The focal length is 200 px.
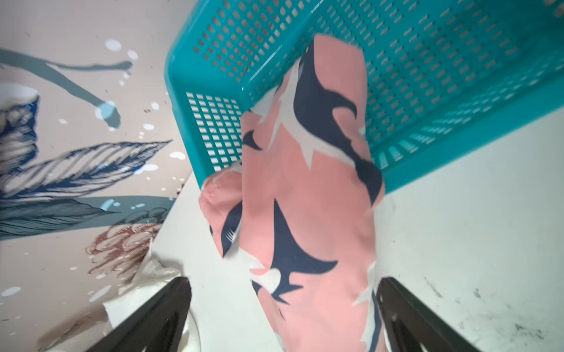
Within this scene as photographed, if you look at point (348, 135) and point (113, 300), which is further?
point (113, 300)

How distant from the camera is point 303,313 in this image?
0.469ft

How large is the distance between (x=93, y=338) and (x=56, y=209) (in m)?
0.389

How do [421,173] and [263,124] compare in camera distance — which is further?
[263,124]

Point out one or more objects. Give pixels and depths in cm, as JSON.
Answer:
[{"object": "basket", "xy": [457, 76], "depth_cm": 18.9}]

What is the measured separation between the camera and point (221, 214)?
0.197m

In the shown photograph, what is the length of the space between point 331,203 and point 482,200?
0.165 metres

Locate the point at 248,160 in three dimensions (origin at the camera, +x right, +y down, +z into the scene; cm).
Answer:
(-3.0, -1.2, 18.3)

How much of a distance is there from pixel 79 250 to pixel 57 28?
39.1cm

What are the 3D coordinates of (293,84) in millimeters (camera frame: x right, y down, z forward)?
(10, -73, 173)

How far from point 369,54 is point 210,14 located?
7.51 inches

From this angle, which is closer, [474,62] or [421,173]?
[421,173]

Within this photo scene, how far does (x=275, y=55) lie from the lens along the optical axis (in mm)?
291

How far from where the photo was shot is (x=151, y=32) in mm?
247

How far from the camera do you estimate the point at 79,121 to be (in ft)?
0.861

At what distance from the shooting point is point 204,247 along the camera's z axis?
15.18 inches

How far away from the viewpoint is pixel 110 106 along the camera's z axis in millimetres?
272

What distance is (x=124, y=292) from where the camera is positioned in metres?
0.425
